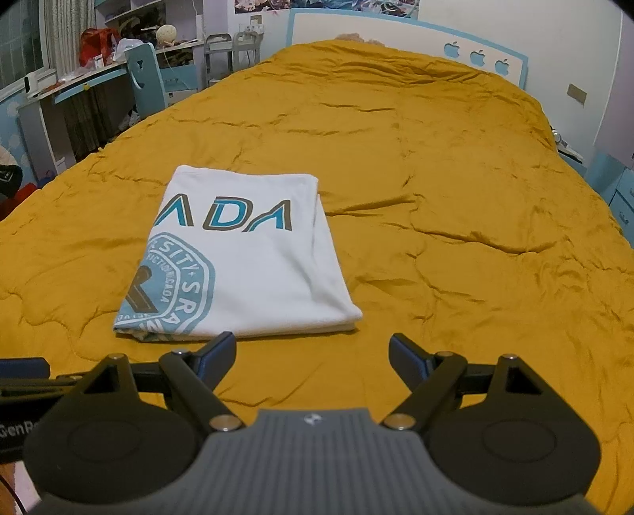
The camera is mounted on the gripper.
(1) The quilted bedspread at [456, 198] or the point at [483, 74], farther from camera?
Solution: That's the point at [483, 74].
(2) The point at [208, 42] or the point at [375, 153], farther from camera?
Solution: That's the point at [208, 42].
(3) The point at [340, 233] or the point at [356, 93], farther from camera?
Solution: That's the point at [356, 93].
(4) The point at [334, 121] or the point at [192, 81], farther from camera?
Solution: That's the point at [192, 81].
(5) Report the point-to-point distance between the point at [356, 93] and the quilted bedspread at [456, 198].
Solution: It's about 0.858 metres.
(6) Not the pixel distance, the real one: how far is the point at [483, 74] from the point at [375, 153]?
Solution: Best guess: 1.333 metres.
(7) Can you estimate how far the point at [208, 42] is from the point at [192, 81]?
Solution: Best guess: 0.316 metres.
